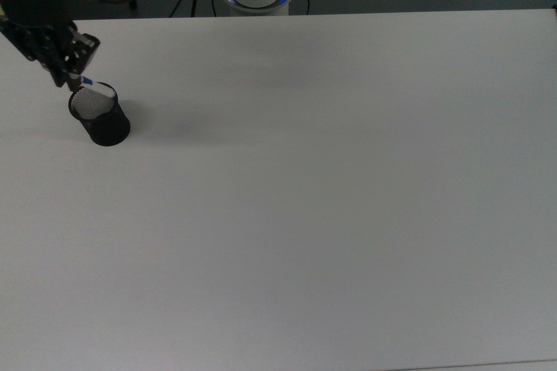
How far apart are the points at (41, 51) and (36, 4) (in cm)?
9.7
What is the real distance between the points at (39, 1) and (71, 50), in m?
0.10
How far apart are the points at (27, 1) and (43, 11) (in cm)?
1.8
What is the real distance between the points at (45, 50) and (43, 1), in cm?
10.4
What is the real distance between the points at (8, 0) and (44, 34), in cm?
6.1
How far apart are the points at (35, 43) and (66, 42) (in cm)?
4.3
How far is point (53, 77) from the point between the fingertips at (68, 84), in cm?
2.5
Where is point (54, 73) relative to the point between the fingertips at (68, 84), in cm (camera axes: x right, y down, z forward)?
-0.6, -0.9, -2.7
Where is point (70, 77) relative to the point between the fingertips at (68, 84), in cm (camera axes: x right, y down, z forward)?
1.7, -0.5, -2.8
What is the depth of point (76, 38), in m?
0.58
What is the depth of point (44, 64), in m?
0.62
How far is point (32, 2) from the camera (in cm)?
51.6
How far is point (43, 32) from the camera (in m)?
0.57
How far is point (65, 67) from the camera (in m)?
0.62
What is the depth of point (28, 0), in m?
0.51
